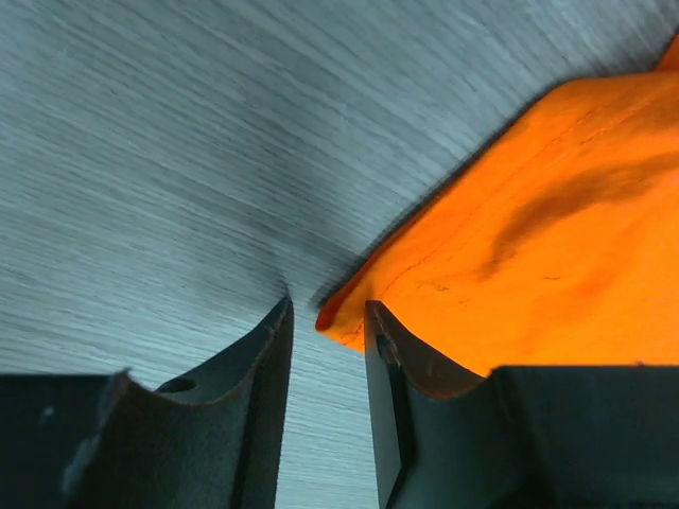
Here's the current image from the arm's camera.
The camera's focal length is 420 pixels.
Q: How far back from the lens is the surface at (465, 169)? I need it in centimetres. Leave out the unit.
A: 13.9
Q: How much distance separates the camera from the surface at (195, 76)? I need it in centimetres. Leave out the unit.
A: 10.5
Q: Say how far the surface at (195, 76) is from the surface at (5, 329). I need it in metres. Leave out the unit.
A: 0.100
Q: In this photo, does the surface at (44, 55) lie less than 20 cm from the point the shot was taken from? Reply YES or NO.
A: YES.
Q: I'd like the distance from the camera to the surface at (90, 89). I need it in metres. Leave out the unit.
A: 0.101
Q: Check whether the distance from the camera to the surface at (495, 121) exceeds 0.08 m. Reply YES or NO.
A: YES.
